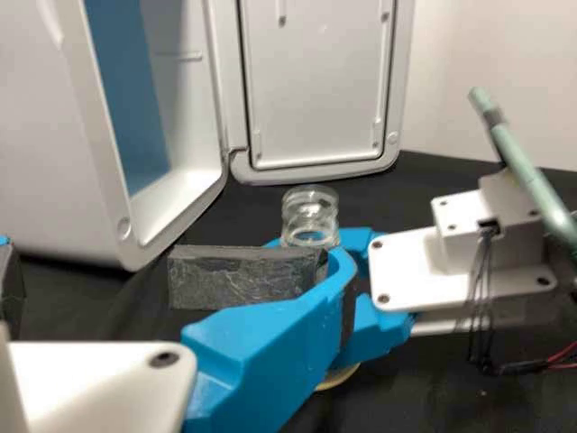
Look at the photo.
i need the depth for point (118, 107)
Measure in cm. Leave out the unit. 48.6
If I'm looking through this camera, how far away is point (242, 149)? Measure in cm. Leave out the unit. 57.5
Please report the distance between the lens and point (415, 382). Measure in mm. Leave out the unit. 281
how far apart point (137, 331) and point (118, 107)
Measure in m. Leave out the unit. 0.281
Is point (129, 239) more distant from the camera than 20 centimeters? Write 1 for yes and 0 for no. 1
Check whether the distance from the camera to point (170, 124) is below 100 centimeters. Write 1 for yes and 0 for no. 1
